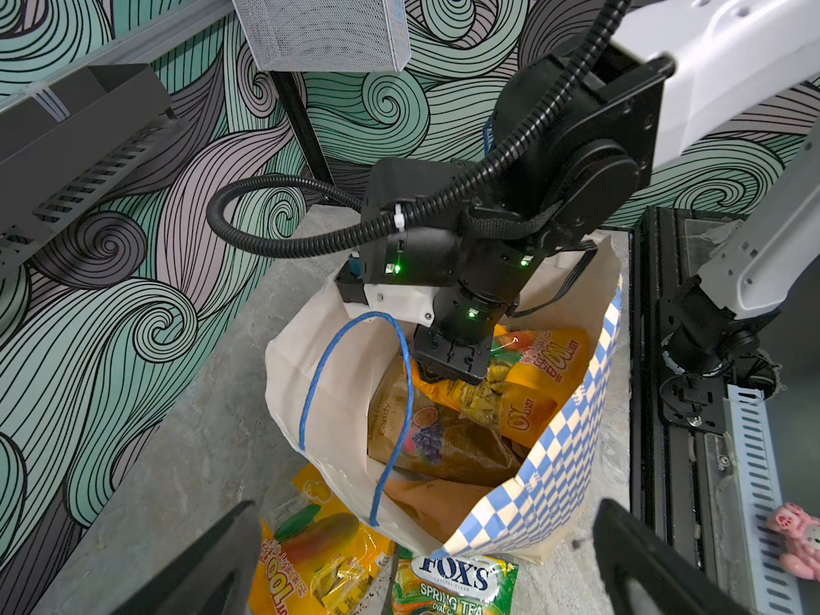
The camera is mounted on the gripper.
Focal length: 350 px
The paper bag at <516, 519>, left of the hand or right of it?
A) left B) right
B) right
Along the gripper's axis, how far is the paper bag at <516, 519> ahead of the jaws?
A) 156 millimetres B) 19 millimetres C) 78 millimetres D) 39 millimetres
C) 78 millimetres
